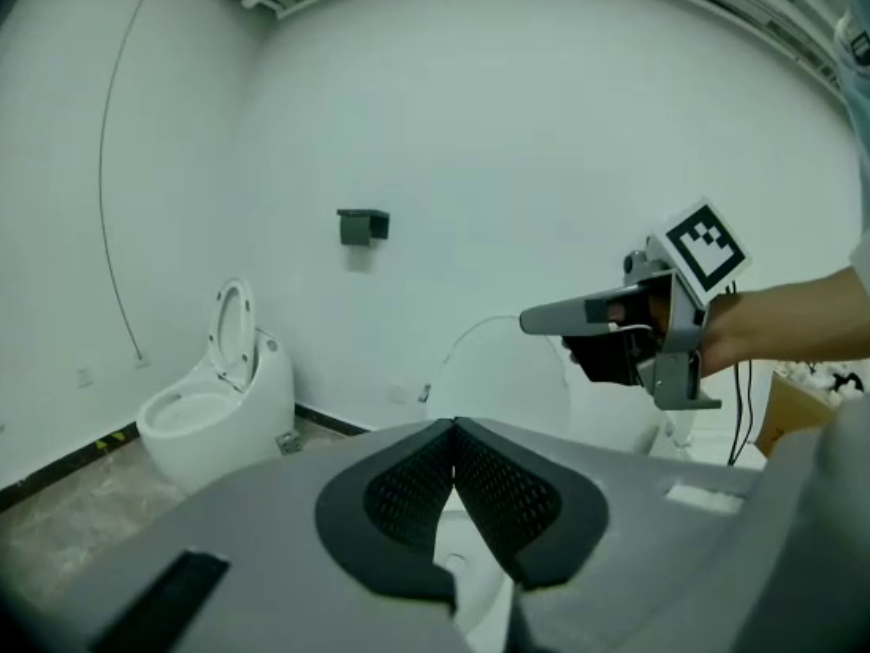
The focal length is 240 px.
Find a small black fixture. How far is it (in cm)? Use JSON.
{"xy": [360, 224], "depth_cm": 82.8}
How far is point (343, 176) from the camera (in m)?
0.929
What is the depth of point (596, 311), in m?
0.163
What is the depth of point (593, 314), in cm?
16.4
